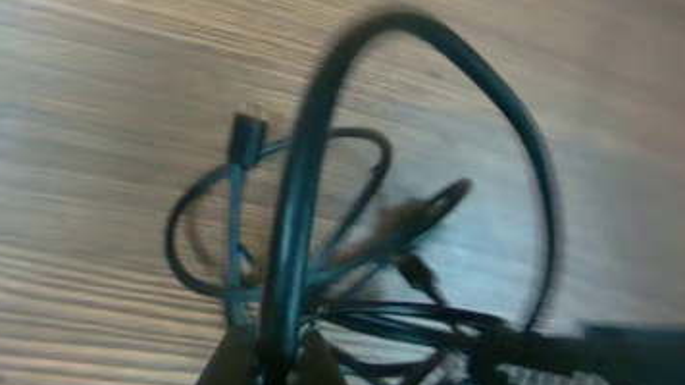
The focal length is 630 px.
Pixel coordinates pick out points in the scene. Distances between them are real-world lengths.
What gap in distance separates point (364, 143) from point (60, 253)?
0.584 feet

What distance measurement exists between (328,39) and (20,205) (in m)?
0.19

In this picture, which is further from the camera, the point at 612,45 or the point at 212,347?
the point at 612,45

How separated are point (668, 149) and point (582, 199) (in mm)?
83

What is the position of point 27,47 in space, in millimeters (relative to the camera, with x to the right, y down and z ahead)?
(-157, -72, 291)

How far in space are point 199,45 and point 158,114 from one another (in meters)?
0.04

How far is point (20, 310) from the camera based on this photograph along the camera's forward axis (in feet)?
0.99

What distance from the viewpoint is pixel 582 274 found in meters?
0.44

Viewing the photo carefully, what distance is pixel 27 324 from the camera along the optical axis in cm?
30.5

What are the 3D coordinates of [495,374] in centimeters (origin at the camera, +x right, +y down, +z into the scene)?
(5.0, 6.0, 22.0)

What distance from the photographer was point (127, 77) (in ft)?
1.02

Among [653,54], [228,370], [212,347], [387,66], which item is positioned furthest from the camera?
[653,54]

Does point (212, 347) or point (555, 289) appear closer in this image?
point (212, 347)

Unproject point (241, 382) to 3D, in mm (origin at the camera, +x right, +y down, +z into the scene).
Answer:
(-12, 23, 76)

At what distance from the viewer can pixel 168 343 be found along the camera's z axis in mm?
335

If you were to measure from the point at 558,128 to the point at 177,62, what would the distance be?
252 millimetres

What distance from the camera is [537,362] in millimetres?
209

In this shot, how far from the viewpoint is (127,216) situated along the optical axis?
1.049 ft

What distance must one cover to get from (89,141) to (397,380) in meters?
0.23

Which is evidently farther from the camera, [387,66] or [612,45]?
[612,45]

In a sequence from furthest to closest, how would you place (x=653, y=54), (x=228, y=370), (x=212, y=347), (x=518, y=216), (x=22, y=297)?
(x=653, y=54)
(x=518, y=216)
(x=212, y=347)
(x=22, y=297)
(x=228, y=370)

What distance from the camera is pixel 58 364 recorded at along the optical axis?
1.029ft

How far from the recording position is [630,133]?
44.9 cm
